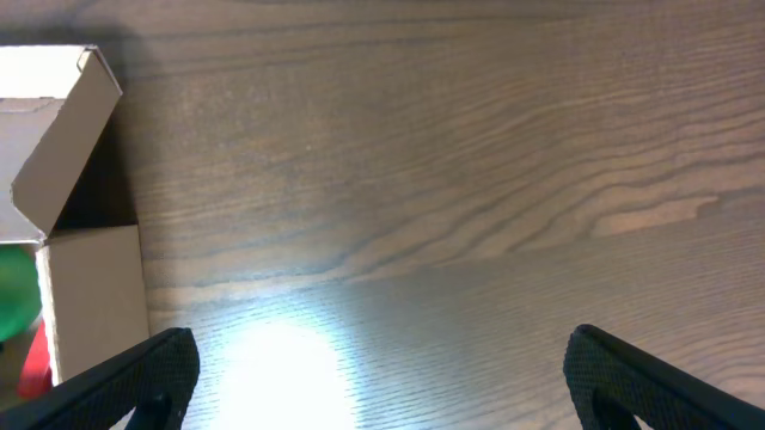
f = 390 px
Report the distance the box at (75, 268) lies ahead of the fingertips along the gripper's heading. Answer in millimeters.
About 138 millimeters.
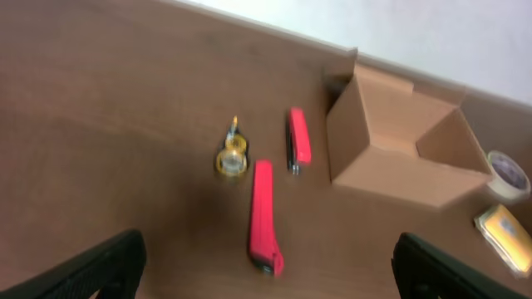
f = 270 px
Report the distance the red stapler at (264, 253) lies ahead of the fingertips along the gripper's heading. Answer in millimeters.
About 141 millimeters.
